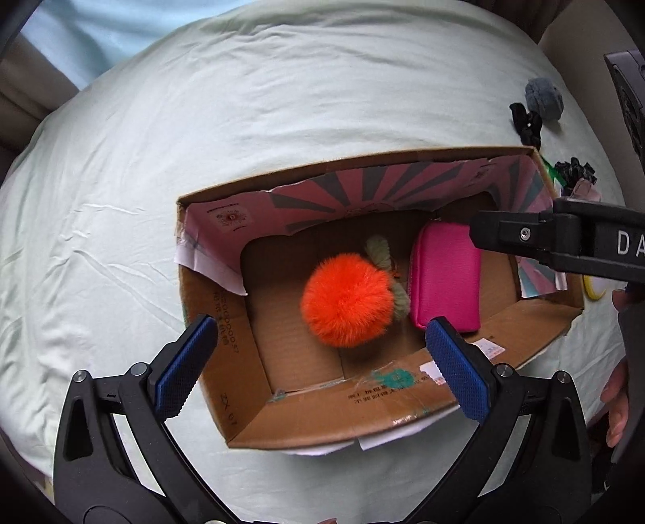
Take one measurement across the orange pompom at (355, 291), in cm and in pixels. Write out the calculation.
True span ≈ 7.1 cm
Opposite edges: (323, 343), (373, 264)
Span in pixels = √((373 − 323)² + (343 − 264)²) = 93 px
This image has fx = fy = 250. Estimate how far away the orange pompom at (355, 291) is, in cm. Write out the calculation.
Depth = focal length × true span / span in pixels = 250 × 7.1 / 93 = 19.1 cm
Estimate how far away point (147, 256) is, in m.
0.243
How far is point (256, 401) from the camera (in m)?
0.170
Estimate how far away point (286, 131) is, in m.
0.277
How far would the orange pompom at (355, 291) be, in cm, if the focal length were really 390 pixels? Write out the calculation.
Depth = focal length × true span / span in pixels = 390 × 7.1 / 93 = 29.8 cm
